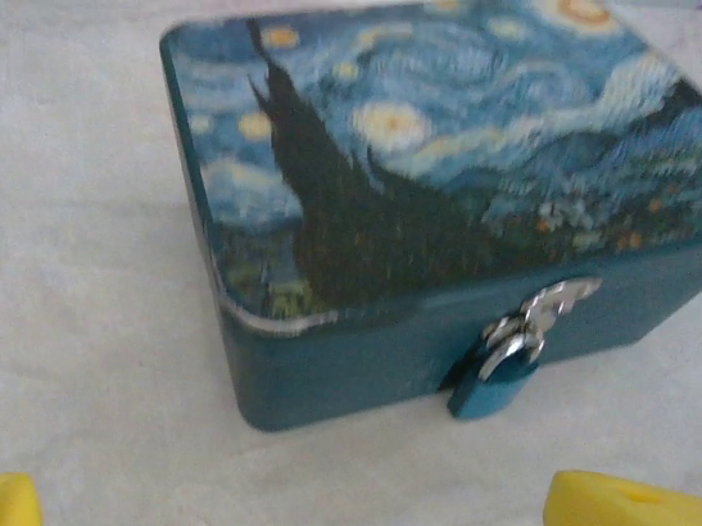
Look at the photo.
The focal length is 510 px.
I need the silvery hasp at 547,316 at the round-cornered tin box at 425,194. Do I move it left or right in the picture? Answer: left
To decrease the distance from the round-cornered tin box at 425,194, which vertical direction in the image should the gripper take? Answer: up
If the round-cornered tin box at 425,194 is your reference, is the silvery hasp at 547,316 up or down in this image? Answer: down
